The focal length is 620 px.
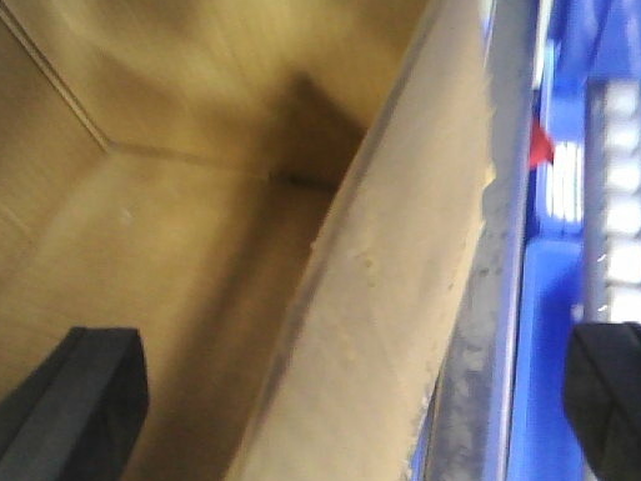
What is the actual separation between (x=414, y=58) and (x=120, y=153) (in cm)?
35.4

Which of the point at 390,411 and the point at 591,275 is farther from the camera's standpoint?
the point at 591,275

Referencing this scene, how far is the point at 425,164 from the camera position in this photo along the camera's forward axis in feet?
0.647

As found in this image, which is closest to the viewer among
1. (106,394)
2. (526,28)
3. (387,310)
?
(106,394)

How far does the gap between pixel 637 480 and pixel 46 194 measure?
41.8 centimetres

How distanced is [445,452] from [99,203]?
0.961 ft

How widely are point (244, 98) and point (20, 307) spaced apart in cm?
19.5

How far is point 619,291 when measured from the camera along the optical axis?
1.268 feet

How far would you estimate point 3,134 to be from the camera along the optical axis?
0.391 m

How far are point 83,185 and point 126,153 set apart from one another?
40 mm

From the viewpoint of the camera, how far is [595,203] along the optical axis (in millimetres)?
431

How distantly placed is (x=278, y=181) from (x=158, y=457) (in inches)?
7.52

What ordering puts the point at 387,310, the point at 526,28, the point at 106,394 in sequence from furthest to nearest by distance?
the point at 526,28
the point at 387,310
the point at 106,394

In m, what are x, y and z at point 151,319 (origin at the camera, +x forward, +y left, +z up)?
(0.384, 0.102, -0.047)

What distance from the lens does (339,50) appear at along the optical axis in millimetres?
315

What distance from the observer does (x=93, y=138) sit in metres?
0.461

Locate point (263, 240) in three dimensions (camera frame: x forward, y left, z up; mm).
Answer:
(405, 37, 0)

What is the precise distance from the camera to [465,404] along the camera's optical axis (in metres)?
0.304

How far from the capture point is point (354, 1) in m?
0.277

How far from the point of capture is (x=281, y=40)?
32.3 centimetres

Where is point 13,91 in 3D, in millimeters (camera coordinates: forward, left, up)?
(388, 190, 92)

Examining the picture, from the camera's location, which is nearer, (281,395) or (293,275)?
(281,395)

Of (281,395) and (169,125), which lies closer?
(281,395)
